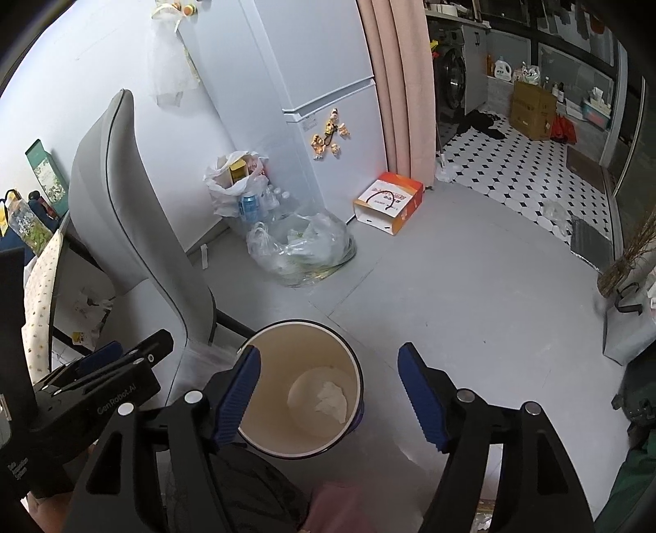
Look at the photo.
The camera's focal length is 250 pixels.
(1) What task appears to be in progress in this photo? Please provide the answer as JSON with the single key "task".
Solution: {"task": "placing waste into a bin"}
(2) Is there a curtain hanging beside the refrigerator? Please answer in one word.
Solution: Yes
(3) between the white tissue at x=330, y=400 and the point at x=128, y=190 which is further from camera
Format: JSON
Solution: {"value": "white tissue at x=330, y=400"}
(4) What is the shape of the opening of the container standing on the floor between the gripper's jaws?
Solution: The opening of the container is round.
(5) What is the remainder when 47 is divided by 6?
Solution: The remainder when 47 is divided by 6 is 5.
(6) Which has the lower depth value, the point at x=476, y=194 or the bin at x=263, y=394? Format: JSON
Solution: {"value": "bin at x=263, y=394"}
